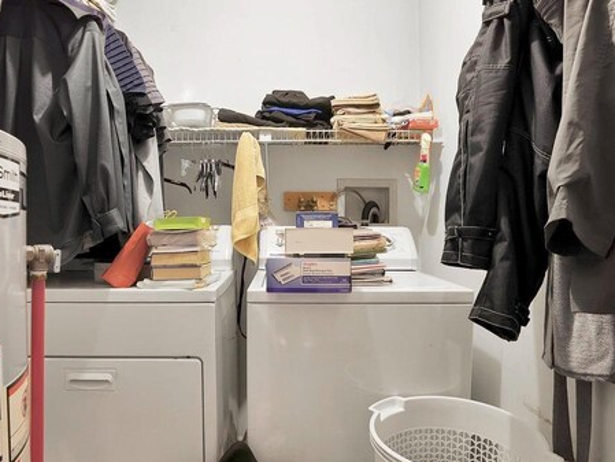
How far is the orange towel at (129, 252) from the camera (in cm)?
121.7
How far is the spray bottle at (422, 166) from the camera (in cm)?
190.7
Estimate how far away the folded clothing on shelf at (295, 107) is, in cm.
190.2
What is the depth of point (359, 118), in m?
1.821
